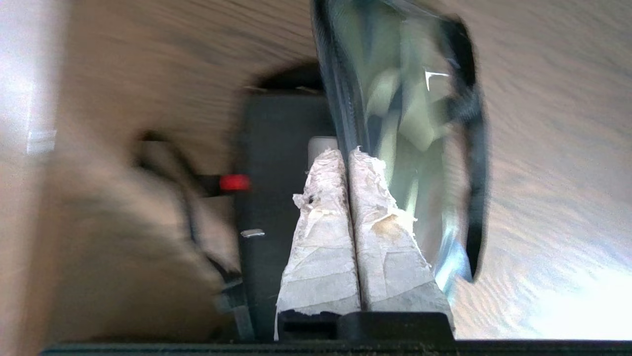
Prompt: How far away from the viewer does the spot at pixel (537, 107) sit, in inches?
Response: 15.4

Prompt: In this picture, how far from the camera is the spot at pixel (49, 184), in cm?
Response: 50.9

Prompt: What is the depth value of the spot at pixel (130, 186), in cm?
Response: 49.5

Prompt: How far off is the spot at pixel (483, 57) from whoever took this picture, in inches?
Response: 15.2

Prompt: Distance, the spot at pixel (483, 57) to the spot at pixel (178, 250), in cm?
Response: 51.5

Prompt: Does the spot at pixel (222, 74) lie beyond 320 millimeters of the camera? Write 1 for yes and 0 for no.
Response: 1

